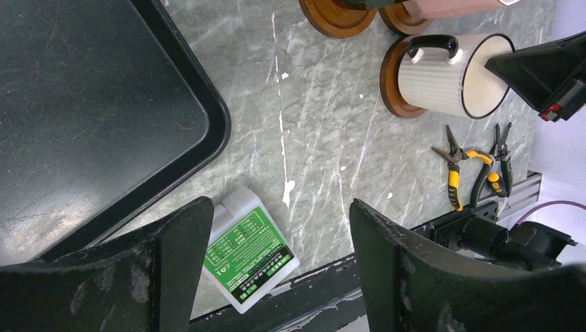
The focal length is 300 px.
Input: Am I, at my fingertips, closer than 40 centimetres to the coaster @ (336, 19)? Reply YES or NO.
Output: YES.
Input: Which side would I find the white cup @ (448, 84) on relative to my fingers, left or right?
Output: Right.
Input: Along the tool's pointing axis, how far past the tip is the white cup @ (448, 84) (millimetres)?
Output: Approx. 190 millimetres.
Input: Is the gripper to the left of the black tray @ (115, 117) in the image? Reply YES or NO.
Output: NO.
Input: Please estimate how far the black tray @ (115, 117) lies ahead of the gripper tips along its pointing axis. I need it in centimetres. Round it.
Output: Approx. 11 centimetres.
